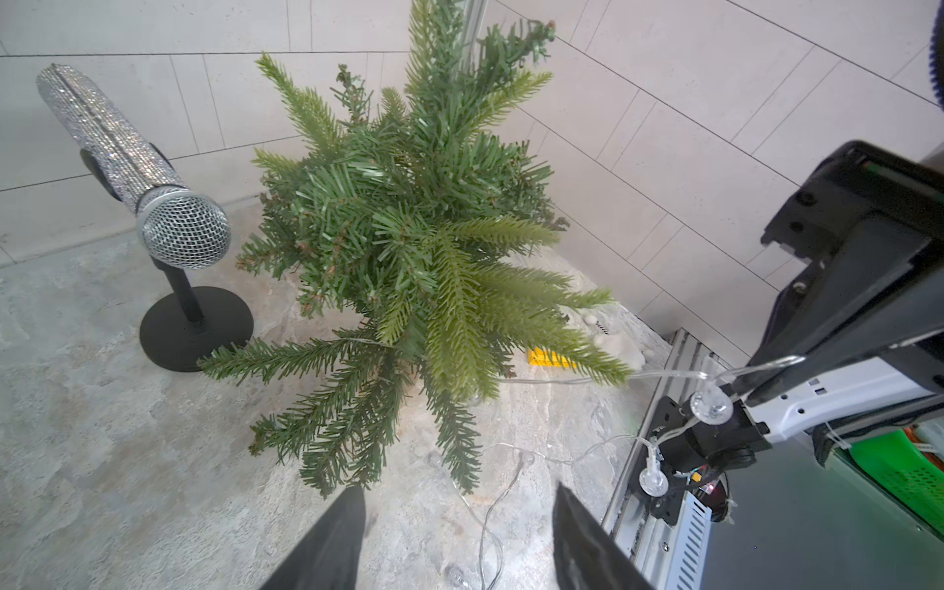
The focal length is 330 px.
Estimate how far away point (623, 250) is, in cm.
72.6
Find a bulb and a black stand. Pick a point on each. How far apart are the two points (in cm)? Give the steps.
Bulb: pixel (713, 408), depth ~ 40.2 cm
Black stand: pixel (201, 318), depth ~ 40.3 cm
Difference across the image ~ 63.3 cm
Depth difference = 40.3 - 40.2 = 0.1 cm
Total distance = sqrt(difference across the image**2 + depth difference**2) = sqrt(63.3**2 + 0.1**2) = 63.3 cm
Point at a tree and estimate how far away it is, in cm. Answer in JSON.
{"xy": [398, 218], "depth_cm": 20.3}
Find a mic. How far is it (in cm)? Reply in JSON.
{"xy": [182, 222], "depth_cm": 21.3}
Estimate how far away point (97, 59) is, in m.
0.37
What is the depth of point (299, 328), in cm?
45.2
